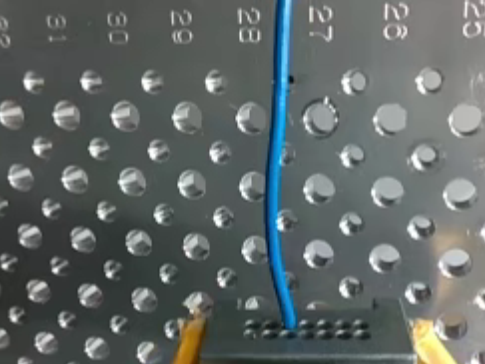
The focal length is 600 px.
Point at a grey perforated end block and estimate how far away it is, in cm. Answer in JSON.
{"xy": [332, 363], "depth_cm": 11.1}
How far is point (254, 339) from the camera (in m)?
0.117
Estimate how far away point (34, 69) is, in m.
0.185
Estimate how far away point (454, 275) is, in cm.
17.5
